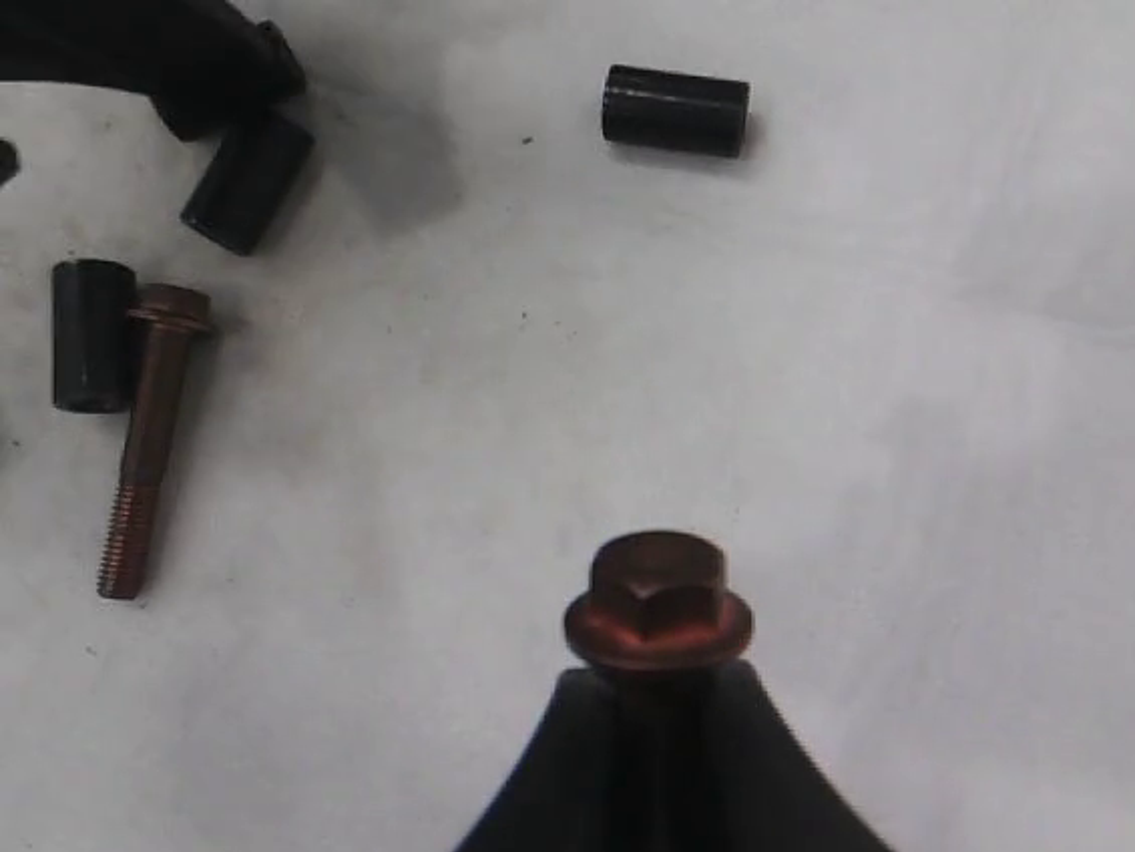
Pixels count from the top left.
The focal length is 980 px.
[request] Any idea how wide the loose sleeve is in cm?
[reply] Approx. 1.7 cm.
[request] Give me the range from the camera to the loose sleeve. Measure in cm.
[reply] Approx. 22.5 cm.
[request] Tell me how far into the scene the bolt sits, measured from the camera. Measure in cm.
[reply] Approx. 9.1 cm.
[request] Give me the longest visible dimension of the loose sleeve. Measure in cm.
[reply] Approx. 3.3 cm.
